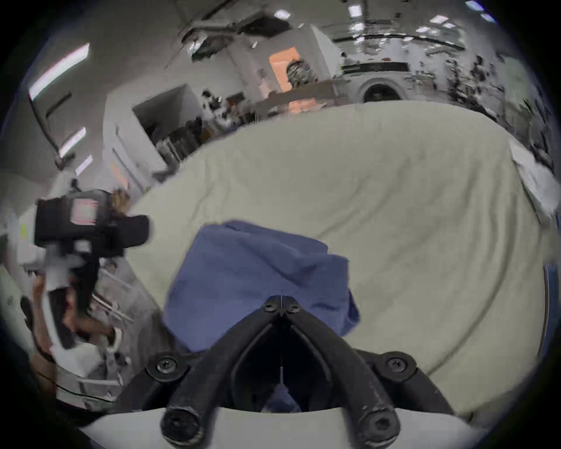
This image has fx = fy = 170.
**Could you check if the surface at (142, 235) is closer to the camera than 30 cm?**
yes

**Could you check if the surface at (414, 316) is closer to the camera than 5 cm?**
no

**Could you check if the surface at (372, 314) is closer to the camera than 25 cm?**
yes

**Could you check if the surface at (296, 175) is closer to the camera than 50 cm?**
yes

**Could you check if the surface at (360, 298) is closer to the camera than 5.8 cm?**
no

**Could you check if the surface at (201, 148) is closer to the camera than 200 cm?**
yes

